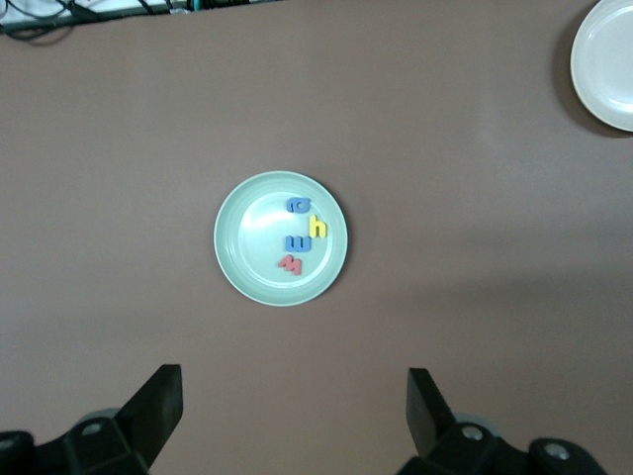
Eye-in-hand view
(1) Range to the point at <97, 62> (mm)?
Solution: 600
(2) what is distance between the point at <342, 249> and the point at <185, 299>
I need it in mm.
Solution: 266
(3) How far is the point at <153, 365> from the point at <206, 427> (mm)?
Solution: 132
